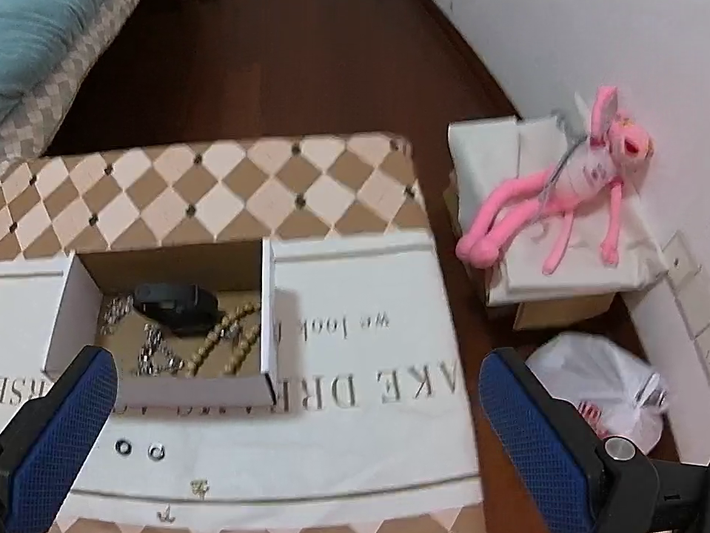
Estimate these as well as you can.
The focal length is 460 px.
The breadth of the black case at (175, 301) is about 75 mm.
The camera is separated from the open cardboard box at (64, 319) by 341 mm.
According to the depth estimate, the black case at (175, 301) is 359 mm from the camera.
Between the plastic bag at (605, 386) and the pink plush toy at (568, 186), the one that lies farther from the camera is the pink plush toy.
